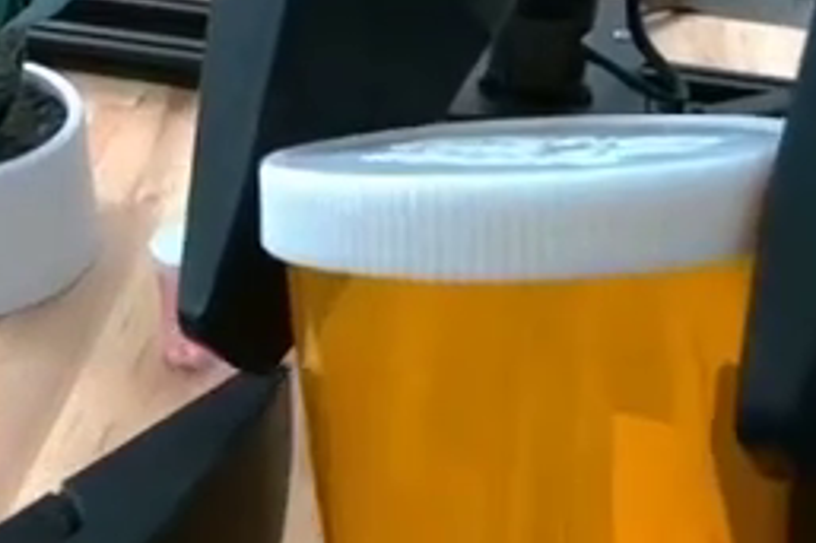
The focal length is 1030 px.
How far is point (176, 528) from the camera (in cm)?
6.9
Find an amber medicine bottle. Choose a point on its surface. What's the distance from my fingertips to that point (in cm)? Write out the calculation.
Where the fingertips would meet: pixel (527, 416), depth ≈ 11.0 cm
Amber medicine bottle: pixel (519, 487), depth ≈ 7.7 cm
Forward = object depth - fingertip depth = 7.7 - 11.0 = -3.3 cm
Right of the fingertips ≈ -0.4 cm
Down from the fingertips ≈ 0.0 cm
Total distance = sqrt(forward^2 + right^2 + down^2) = sqrt((-3.3)^2 + (-0.4)^2 + 0.0^2) = 3.3 cm
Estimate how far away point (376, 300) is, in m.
0.076
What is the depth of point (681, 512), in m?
0.077
